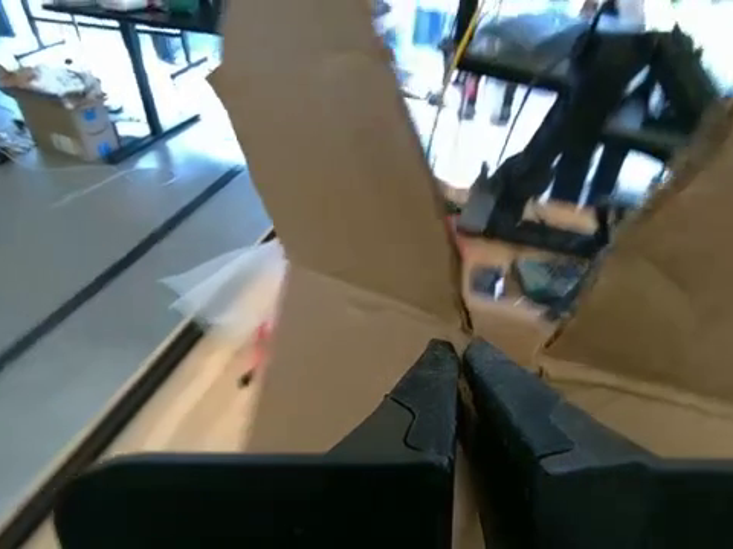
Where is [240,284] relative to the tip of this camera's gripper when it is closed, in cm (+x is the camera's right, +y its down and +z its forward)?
(-19.9, -0.5, 62.4)

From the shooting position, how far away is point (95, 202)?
8.107 feet

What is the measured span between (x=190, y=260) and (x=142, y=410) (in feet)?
5.368

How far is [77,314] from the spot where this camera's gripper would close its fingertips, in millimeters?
2079

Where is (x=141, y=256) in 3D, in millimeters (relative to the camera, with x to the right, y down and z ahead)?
(-945, -74, 2144)

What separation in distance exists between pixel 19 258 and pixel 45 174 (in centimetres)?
72.8

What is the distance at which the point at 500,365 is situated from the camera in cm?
8.8

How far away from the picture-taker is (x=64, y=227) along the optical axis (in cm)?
230.1

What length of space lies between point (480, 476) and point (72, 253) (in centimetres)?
242.9

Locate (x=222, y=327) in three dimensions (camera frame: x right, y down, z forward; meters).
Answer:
(-0.192, 0.071, 0.675)

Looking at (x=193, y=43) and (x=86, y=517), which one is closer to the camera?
(x=86, y=517)

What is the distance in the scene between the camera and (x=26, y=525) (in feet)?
1.597

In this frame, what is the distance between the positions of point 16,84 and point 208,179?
103.2 centimetres

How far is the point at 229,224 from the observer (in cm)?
233.1

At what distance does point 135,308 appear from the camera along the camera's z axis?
6.267ft

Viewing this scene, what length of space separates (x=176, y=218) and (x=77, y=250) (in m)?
0.424

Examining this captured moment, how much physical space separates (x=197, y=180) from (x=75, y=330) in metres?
1.081

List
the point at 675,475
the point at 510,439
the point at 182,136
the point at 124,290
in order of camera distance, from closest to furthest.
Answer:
the point at 675,475 < the point at 510,439 < the point at 124,290 < the point at 182,136

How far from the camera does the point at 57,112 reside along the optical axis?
258.3cm

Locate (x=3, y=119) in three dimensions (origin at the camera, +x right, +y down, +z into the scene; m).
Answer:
(-2.162, -0.927, 3.085)

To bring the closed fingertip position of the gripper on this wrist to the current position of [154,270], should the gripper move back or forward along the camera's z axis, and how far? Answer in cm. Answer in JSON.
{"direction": "forward", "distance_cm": 197.4}

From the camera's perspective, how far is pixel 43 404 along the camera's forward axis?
5.207ft

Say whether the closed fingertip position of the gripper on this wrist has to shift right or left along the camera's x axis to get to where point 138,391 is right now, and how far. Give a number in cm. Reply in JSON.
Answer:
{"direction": "left", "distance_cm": 28.6}

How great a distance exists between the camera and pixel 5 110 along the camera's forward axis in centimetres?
317.8

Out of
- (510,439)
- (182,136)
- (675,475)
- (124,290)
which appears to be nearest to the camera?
(675,475)

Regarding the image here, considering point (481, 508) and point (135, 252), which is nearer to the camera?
point (481, 508)

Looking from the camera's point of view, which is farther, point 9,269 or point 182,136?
point 182,136
